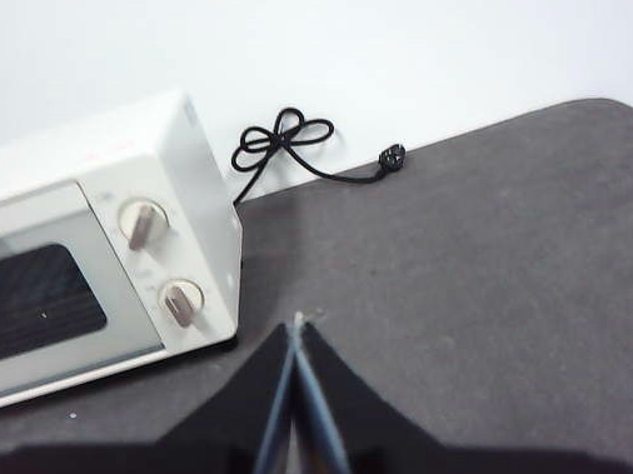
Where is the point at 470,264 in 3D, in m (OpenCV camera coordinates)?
(0.145, 0.026, 0.535)

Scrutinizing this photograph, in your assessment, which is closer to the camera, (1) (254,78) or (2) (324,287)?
(2) (324,287)

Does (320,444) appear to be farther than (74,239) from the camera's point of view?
No

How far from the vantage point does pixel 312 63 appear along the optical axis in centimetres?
75.0

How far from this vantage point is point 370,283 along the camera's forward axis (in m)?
0.552

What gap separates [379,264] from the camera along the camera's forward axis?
22.72 inches

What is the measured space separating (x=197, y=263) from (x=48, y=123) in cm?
43.7

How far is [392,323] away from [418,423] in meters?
0.112

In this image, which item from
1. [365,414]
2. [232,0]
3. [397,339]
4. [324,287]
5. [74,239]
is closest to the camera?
[365,414]

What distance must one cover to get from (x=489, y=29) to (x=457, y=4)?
0.188 feet

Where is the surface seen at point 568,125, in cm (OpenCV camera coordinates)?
(32.5, -14.4, 74.1)

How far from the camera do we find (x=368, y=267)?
0.578m

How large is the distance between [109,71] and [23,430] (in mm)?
453

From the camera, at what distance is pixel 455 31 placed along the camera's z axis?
0.751 metres

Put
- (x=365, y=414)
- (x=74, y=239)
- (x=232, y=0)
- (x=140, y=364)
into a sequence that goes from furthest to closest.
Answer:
(x=232, y=0) → (x=140, y=364) → (x=74, y=239) → (x=365, y=414)

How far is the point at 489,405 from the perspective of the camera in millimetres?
389

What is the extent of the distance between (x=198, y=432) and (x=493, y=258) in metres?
0.488

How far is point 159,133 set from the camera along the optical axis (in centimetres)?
44.2

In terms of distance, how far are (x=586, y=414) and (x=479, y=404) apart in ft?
0.211

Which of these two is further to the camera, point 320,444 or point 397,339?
point 397,339

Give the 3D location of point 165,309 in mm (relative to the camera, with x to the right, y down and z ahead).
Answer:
(-125, 60, 463)

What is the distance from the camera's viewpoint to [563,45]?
0.776 metres

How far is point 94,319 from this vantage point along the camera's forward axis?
1.532ft
